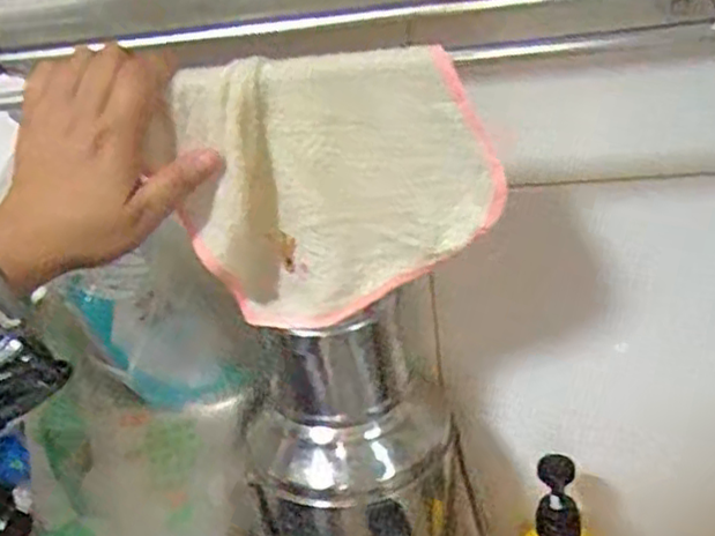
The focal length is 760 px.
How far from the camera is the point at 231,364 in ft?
1.827

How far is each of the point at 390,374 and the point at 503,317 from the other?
0.144m

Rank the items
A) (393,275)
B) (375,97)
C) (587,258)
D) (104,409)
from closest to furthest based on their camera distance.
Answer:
(375,97)
(393,275)
(104,409)
(587,258)

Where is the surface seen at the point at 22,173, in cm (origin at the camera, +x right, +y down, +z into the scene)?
(-19.1, -5.4, 43.7)

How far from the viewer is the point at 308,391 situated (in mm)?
503

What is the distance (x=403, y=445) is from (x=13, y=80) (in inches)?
14.51

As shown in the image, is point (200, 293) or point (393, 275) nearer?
point (393, 275)

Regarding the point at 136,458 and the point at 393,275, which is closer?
the point at 393,275

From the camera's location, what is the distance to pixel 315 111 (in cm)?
42.9

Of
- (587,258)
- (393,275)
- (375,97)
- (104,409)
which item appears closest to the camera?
(375,97)

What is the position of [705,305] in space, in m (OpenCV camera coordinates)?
(0.256, 0.028, 0.563)

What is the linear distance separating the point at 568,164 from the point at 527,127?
0.042 m

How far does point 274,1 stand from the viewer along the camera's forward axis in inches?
19.19

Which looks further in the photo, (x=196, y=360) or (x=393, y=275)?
(x=196, y=360)

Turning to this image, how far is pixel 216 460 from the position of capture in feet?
1.862

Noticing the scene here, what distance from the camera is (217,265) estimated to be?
18.48 inches

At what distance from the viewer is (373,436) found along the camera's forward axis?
1.701 ft

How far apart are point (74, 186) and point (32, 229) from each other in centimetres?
3.7

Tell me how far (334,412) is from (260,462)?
6.7cm

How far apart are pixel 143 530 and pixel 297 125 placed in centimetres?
31.8

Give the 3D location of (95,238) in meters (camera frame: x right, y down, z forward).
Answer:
(-0.150, -0.017, 0.438)

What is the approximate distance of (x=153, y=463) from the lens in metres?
0.541

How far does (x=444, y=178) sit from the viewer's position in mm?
434
